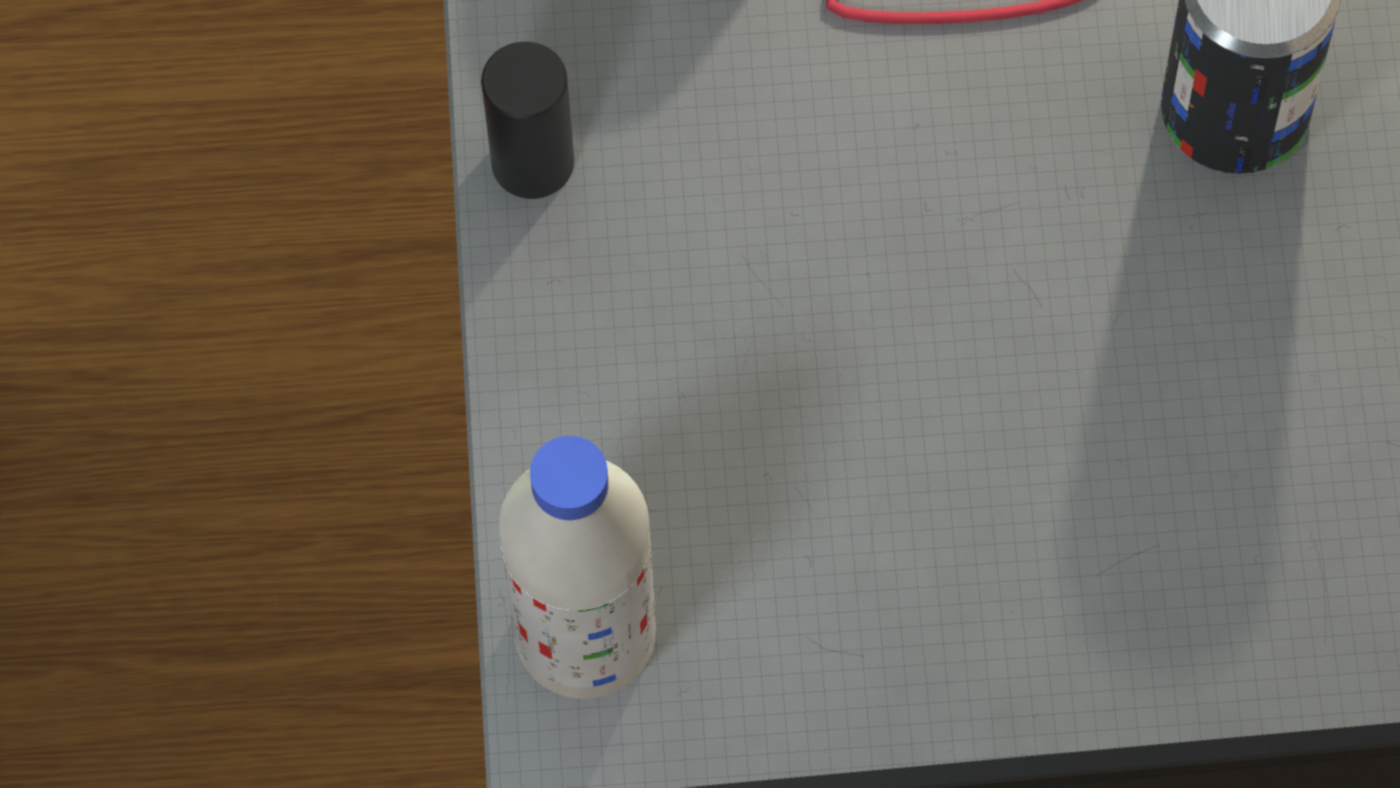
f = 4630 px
Is the width of the cylinder at (528, 119) above 0.077m? Yes or no?
Answer:
no
